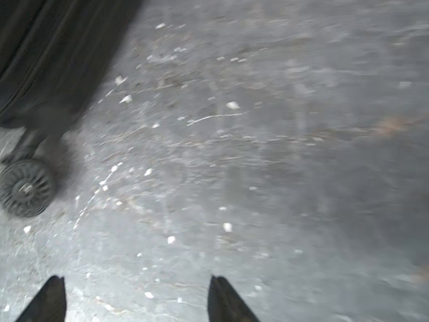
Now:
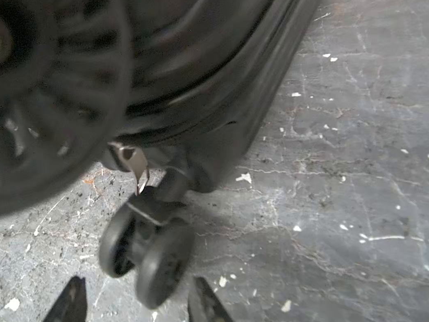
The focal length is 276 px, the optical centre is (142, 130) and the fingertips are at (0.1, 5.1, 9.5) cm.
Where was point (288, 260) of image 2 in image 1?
[149, 146]
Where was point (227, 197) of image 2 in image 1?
[116, 115]
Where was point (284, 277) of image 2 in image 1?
[147, 156]
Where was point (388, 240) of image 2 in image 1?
[203, 120]
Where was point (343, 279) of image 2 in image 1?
[178, 149]
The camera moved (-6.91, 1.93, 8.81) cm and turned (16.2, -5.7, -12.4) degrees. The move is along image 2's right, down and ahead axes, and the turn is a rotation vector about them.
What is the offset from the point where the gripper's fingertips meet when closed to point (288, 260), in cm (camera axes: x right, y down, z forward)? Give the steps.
In image 1: (149, 146)
Lens distortion: small
Without the rotation = (149, 146) rotated by (-16.2, 5.7, 12.4) degrees = (165, 232)
Disparity in x = 165 - 288 = -123 px
Pixels from centre = 165 - 142 = 23 px
Depth = (focal length * move right - pixels from centre * move ahead) / disparity = (276 * (-6.91) - 23 * 8.81) / (-123) = (-1907.16 - 202.63) / (-123) = -2109.79 / (-123) = 17.2 cm
Right of the camera ~ 9.1 cm
Down from the camera ~ 7.6 cm
Offset = (right, down, depth) - fingertips = (9.1, 7.6, 17.2) - (0.1, 5.1, 9.5) = (9.0, 2.5, 7.7) cm
Between the fingers? no
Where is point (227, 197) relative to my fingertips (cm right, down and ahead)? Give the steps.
In image 1: (116, 115)
Lens distortion: small
Without the rotation = (116, 115) rotated by (-16.2, 5.7, 12.4) degrees = (139, 191)
Disparity in x = 139 - 227 = -88 px
Pixels from centre = 139 - 142 = -3 px
Depth = (focal length * move right - pixels from centre * move ahead) / disparity = (276 * (-6.91) - (-3) * 8.81) / (-88) = (-1907.16 - (-26.43)) / (-88) = -1880.73 / (-88) = 21.4 cm
Right of the camera ~ 6.6 cm
Down from the camera ~ 4.8 cm
Offset = (right, down, depth) - fingertips = (6.6, 4.8, 21.4) - (0.1, 5.1, 9.5) = (6.5, -0.3, 11.9) cm
Between the fingers? no
